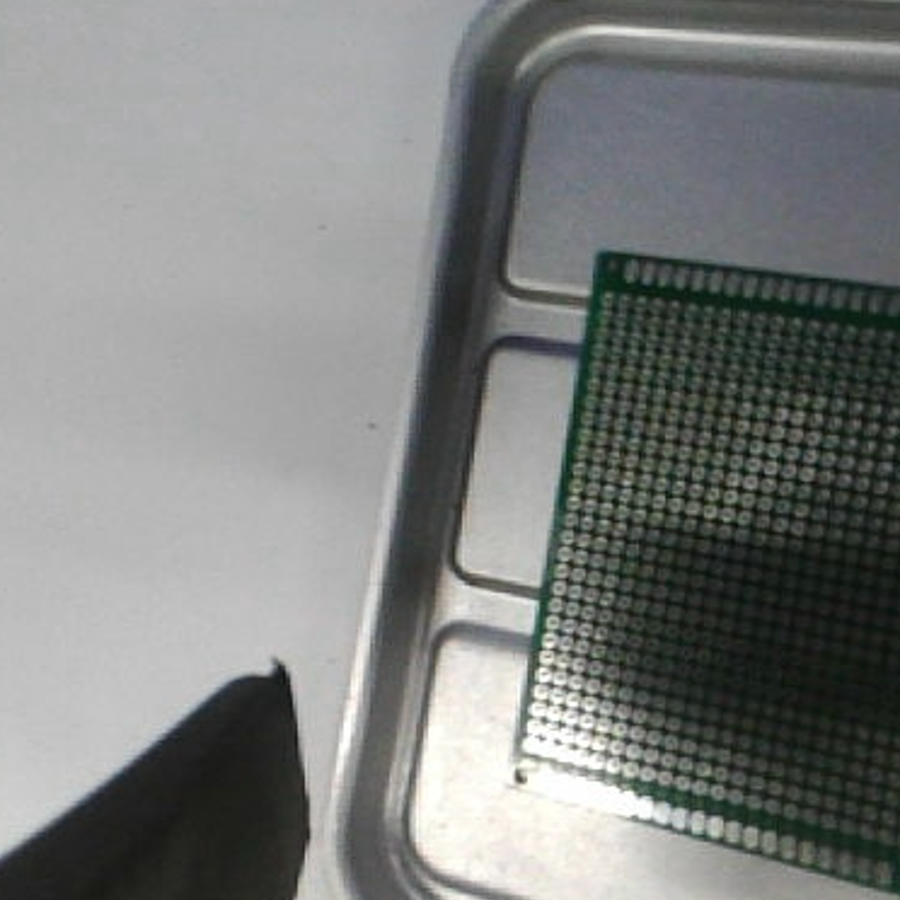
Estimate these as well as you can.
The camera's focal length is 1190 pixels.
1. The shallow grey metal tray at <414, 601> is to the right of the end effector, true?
No.
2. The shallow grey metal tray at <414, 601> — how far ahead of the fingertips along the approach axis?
6 centimetres.
